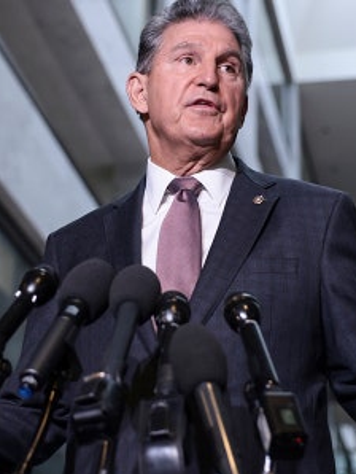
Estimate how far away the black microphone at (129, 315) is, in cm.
200.2
